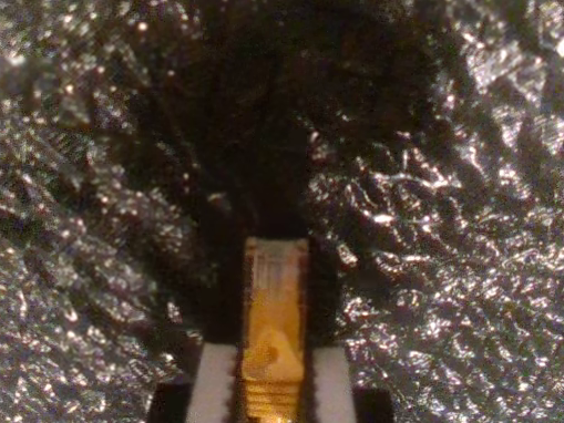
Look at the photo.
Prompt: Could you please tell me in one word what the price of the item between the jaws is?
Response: Unknown

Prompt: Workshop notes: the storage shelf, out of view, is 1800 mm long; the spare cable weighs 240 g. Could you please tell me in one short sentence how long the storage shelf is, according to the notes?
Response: The storage shelf is 1800 mm long.

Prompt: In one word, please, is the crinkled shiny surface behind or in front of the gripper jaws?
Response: Behind

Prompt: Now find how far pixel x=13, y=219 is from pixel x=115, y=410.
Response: 54 millimeters.

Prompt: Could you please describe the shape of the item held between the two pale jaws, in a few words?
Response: A narrow, upright rectangle

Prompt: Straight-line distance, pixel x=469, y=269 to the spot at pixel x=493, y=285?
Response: 8 millimeters.

